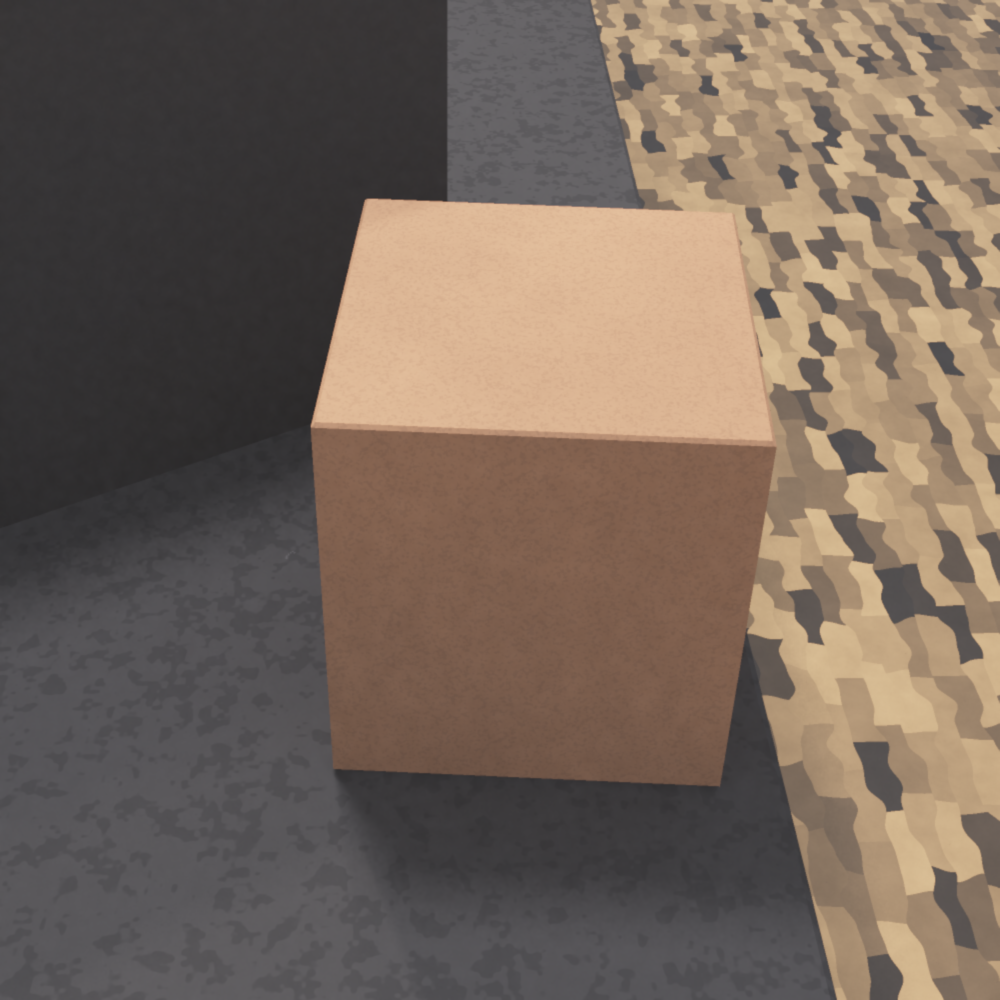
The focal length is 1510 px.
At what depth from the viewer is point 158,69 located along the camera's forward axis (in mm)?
376

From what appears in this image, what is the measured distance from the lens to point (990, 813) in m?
1.556

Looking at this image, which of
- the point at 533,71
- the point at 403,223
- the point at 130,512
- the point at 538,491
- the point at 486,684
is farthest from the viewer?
the point at 533,71

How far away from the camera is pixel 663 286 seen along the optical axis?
1.110 ft

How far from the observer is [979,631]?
5.823 ft

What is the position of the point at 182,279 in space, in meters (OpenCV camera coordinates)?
(-0.087, -0.060, 0.412)

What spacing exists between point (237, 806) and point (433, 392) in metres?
0.111

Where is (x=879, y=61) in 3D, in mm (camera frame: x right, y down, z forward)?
(796, -919, 3162)

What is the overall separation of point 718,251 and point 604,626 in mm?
94

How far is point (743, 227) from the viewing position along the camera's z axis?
8.405ft

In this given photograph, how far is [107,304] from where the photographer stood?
0.403 meters

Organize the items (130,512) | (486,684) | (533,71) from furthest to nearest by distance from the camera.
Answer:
1. (533,71)
2. (130,512)
3. (486,684)

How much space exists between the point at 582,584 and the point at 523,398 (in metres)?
0.042

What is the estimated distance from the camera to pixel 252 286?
42.6cm

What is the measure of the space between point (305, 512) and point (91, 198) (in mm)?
105

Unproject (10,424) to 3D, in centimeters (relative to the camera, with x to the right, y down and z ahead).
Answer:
(-13.2, -2.0, 40.6)

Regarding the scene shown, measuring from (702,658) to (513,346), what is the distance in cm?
7.9

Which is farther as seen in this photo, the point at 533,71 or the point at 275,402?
the point at 533,71

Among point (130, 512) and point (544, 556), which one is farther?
point (130, 512)

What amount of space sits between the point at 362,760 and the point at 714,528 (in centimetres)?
10.4

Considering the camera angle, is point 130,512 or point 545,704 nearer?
point 545,704

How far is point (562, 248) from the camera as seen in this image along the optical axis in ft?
1.152

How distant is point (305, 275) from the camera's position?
0.434m
